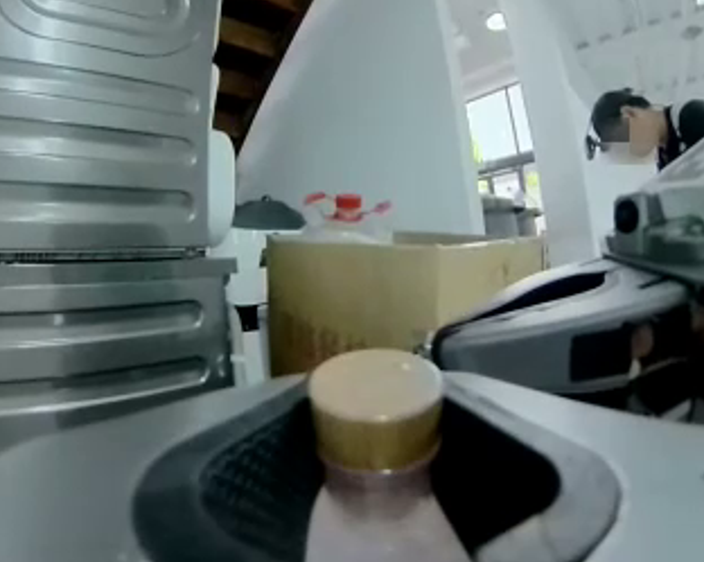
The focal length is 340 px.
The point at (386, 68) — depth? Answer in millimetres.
1196 millimetres.

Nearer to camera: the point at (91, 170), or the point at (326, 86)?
The point at (91, 170).

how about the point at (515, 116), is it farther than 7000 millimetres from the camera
No.

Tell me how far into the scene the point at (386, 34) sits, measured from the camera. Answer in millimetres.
1168 millimetres.

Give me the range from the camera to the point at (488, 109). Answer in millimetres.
3643 millimetres.

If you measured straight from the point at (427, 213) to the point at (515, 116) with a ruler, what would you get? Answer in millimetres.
3267 millimetres.

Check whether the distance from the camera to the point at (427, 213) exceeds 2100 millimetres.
No.

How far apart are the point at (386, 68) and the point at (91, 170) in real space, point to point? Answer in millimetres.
1174 millimetres.

